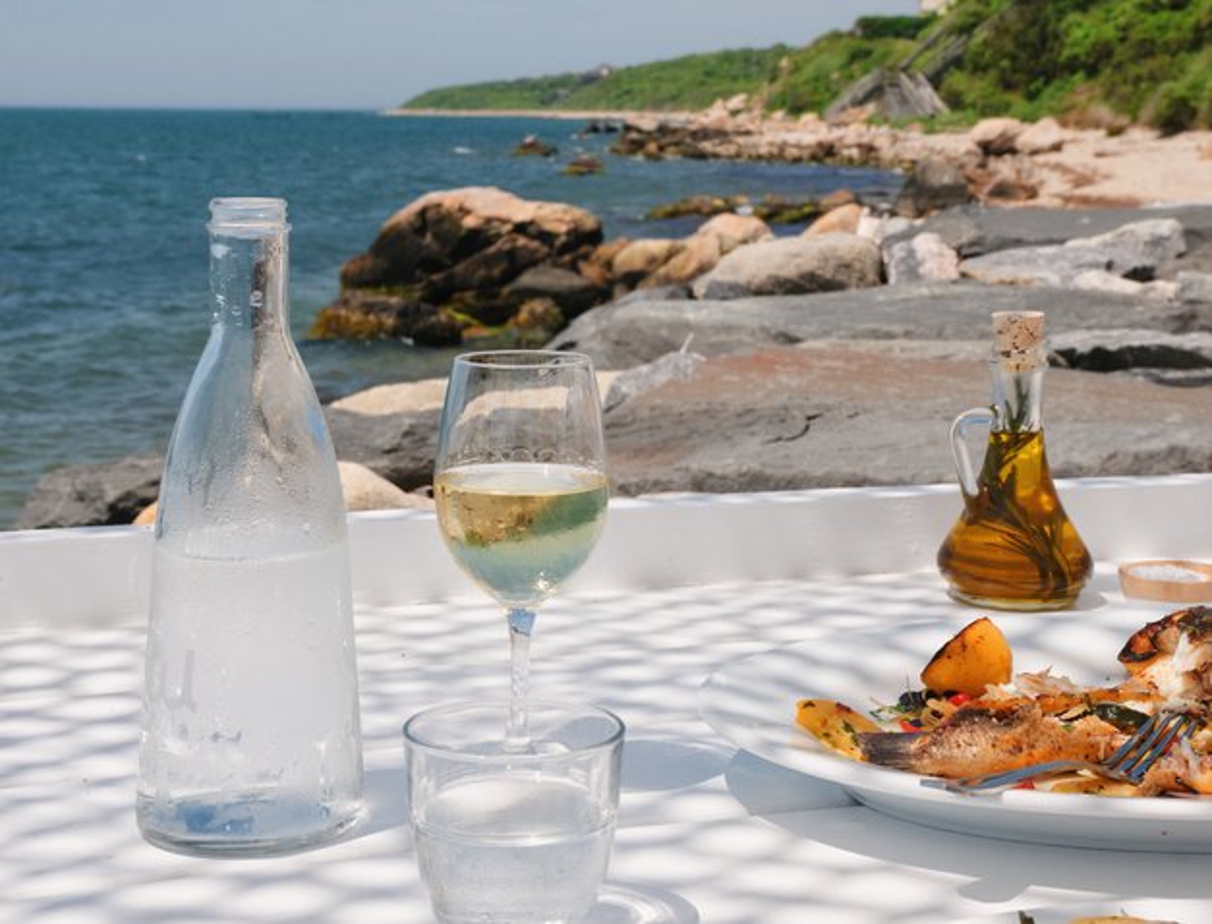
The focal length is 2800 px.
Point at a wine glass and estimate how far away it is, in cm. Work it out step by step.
Position in the image: (522, 486)
Opposite edges: (519, 745), (522, 350)
Apparent size = sqrt((522 - 519)^2 + (745 - 350)^2) = 395 px
Physical size ≈ 19.8 cm
Distance from the camera = focal length * physical size / apparent size = 2800 * 19.8 / 395 = 140.4 cm
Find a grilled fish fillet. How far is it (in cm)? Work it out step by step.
Position in the image: (992, 741)
Opposite edges: (863, 750), (1122, 733)
Apparent size = sqrt((1122 - 863)^2 + (750 - 733)^2) = 260 px
Physical size ≈ 12.2 cm
Distance from the camera = focal length * physical size / apparent size = 2800 * 12.2 / 260 = 131.4 cm
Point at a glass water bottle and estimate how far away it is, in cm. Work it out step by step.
Position in the image: (248, 582)
Opposite edges: (248, 855), (254, 200)
Apparent size = sqrt((254 - 248)^2 + (855 - 200)^2) = 655 px
Physical size ≈ 31.0 cm
Distance from the camera = focal length * physical size / apparent size = 2800 * 31.0 / 655 = 132.5 cm
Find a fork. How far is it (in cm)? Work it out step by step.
Position in the image: (1110, 766)
Opposite edges: (924, 785), (1193, 731)
Apparent size = sqrt((1193 - 924)^2 + (785 - 731)^2) = 274 px
Physical size ≈ 12.8 cm
Distance from the camera = focal length * physical size / apparent size = 2800 * 12.8 / 274 = 130.8 cm
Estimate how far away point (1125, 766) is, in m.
1.300
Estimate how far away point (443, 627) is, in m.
1.827
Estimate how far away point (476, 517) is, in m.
1.405
